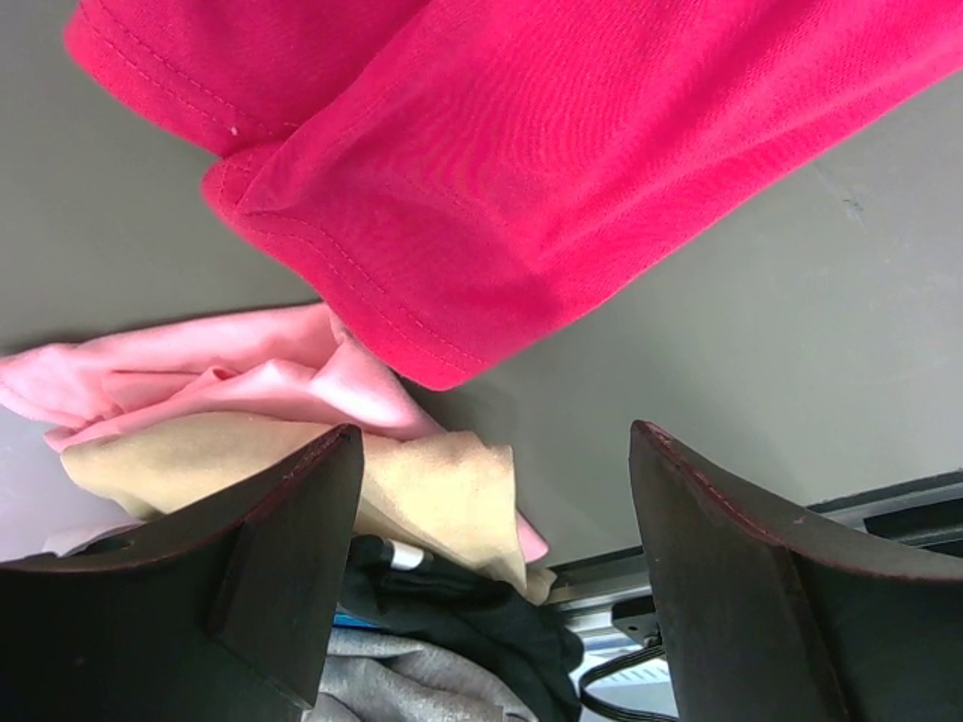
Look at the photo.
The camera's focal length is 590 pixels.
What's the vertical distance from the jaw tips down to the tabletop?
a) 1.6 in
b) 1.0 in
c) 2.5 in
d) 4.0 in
c
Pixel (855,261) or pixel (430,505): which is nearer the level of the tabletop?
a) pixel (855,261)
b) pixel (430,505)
a
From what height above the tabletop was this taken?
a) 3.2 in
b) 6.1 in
b
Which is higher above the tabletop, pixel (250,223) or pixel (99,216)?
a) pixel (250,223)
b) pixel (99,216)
a
